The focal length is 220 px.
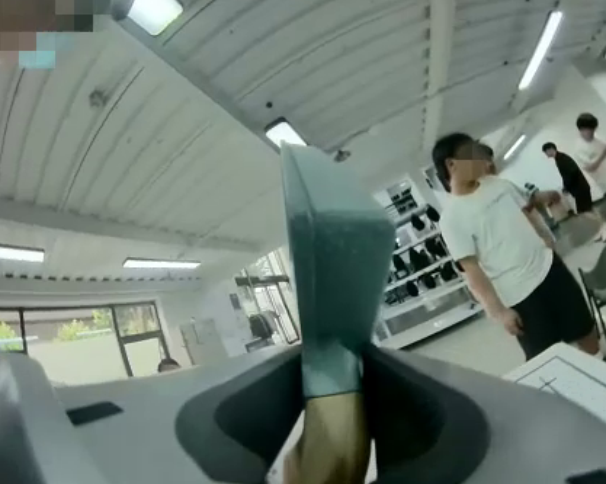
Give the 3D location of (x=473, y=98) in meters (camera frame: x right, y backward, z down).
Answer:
(2.513, -2.333, -2.226)

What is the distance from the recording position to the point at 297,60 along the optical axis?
1.484 metres

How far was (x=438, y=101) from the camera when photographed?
213.8 centimetres

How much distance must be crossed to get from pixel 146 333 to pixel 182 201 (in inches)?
124.46

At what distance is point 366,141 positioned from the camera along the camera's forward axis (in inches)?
111.16

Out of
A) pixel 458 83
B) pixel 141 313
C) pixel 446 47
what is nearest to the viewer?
pixel 446 47

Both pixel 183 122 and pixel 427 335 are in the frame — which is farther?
pixel 427 335

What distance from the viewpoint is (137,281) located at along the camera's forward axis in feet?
13.108

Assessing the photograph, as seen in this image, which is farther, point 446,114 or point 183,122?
point 446,114

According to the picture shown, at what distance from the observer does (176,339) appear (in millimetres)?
3971

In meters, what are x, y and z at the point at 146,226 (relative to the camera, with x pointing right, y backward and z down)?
(-2.098, -2.671, -0.199)

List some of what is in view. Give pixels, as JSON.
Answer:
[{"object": "pan", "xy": [336, 288]}]

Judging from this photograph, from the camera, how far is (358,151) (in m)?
3.005

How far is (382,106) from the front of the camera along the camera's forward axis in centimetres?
224.4

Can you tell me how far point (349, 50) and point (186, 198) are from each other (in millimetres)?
2363

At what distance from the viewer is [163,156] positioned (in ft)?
6.193

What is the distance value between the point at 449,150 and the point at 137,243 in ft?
11.229

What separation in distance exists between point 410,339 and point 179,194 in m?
3.702
